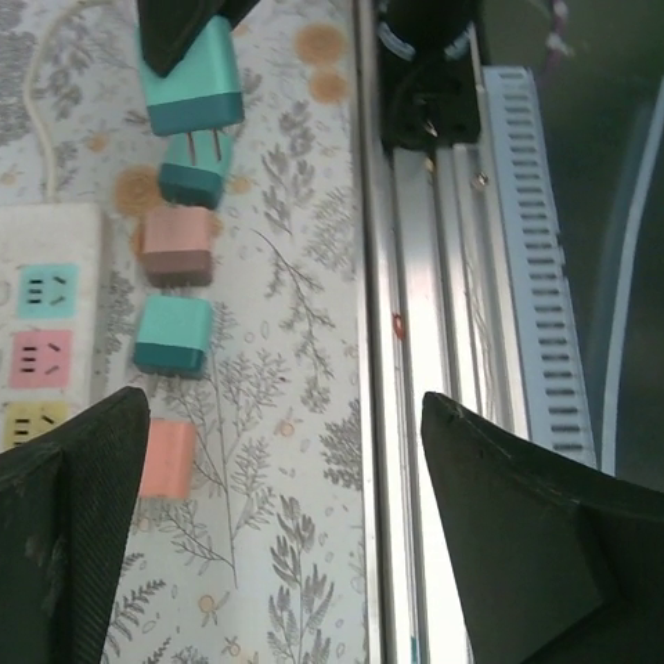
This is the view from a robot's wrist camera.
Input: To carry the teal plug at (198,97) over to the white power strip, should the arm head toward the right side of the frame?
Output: no
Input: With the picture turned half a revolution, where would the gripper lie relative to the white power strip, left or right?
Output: left
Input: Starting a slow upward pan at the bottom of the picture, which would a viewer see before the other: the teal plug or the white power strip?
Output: the white power strip
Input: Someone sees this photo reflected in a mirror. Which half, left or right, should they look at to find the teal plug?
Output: right
